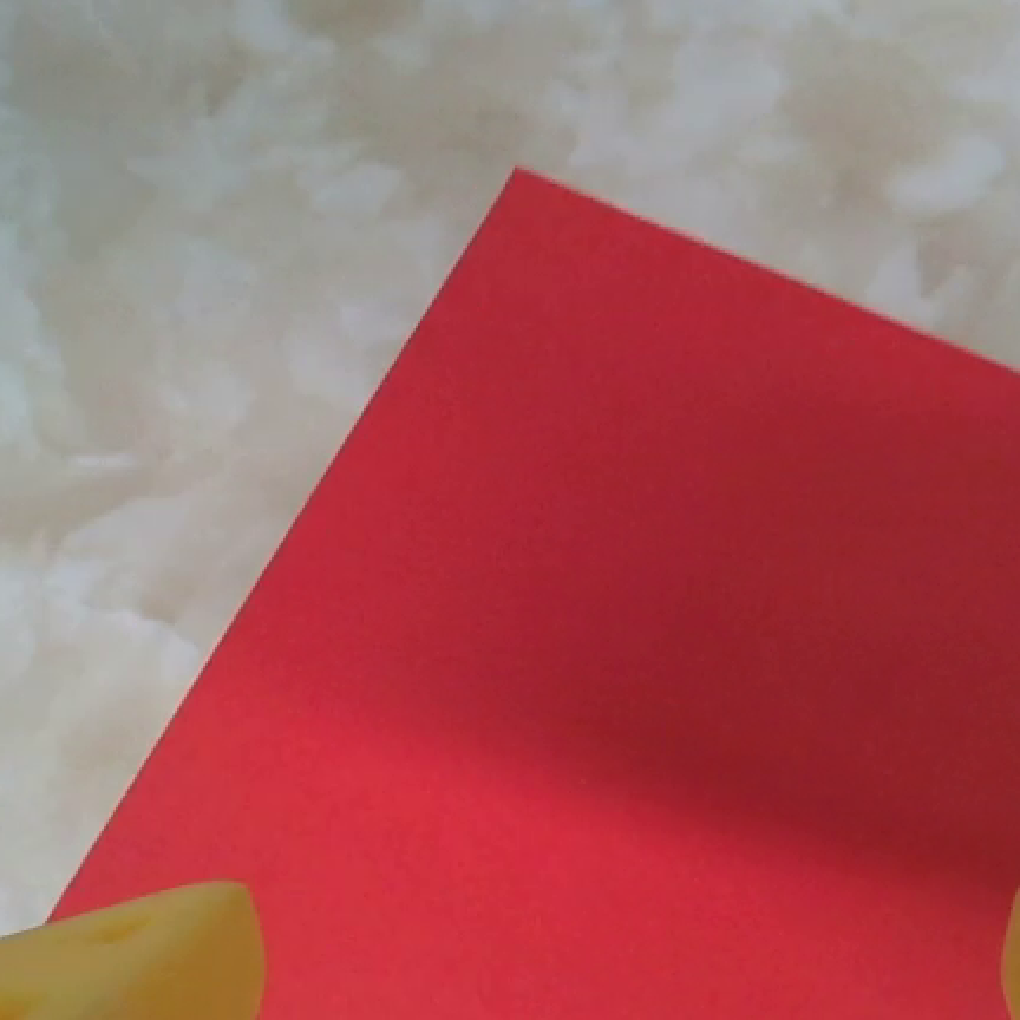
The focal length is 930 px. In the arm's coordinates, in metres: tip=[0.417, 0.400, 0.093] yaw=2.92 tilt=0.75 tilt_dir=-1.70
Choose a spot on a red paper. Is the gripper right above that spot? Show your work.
Red paper: at (709, 631)
Going straight down, the gripper lands at: (666, 899)
Gap right in the picture ≈ 0.010 m
Gap up in the picture ≈ 0.048 m
Picture right, in the arm's axes = (cos(yaw), sin(yaw)) = (cos(2.92), sin(2.92)) = (-0.976, 0.220)
Picture up, in the arm's axes = (-sin(yaw), cos(yaw)) = (-0.220, -0.976)
Move = gap right · picture right + gap up · picture up = 0.010 · (-0.976, 0.220) + 0.048 · (-0.220, -0.976) = (-0.020, -0.045) m
Target = tip + move = (0.417, 0.400) + (-0.020, -0.045) = (0.397, 0.355) m
Distance to move = √((-0.020)² + (-0.045)²) = 0.049 m
Lined up (within 0.02 m)? 0.049 ≥ 0.02, so no
